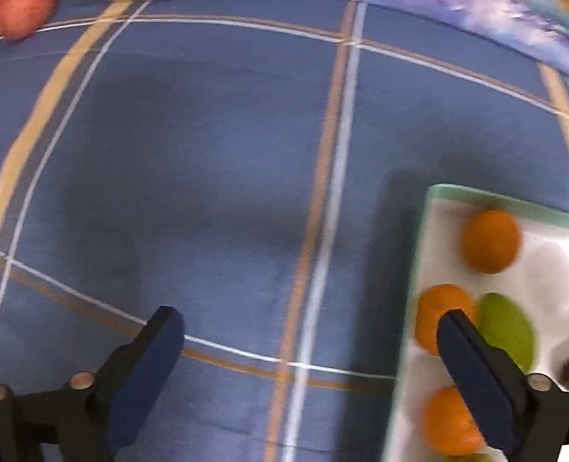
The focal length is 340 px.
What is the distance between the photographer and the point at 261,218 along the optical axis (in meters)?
0.184

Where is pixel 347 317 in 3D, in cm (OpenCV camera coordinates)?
(3.2, 4.5, 16.9)

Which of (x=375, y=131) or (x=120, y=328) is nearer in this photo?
(x=120, y=328)

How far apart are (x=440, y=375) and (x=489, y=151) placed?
0.494 ft

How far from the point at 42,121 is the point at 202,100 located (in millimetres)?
135

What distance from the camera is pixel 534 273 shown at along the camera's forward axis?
17.3 centimetres

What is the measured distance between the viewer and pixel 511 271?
17.4 cm

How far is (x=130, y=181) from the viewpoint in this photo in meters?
0.190

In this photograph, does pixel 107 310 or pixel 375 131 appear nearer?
pixel 107 310

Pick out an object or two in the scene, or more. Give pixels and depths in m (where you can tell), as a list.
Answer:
- red fruit (20, 5)
- green fruit (510, 337): 0.133 m

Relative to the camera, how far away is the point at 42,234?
0.178 metres

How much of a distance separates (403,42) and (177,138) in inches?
7.57

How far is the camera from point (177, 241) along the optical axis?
179 mm

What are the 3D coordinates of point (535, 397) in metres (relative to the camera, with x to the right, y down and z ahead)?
(0.058, 0.041, 0.057)

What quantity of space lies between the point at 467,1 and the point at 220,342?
333 millimetres

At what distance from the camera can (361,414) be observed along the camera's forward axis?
15.3 centimetres

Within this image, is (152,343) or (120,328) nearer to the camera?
(152,343)

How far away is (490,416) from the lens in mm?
65
